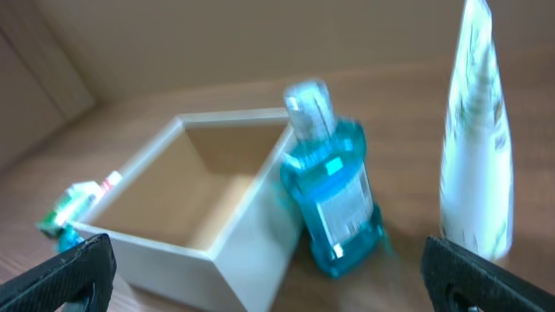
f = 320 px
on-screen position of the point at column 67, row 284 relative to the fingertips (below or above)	below
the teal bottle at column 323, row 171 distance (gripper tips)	150 millimeters
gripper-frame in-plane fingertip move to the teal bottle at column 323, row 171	right: 33 millimeters; down: 55 millimeters
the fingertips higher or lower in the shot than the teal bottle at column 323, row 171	lower
